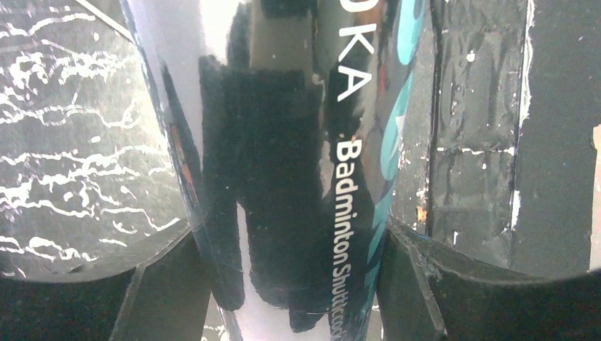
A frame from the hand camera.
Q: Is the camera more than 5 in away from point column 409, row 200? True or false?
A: true
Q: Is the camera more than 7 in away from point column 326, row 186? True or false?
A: false
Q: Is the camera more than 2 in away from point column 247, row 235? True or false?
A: true
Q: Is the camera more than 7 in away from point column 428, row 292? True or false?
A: false
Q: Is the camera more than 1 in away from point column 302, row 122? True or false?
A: true
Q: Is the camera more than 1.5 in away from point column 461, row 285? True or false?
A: true
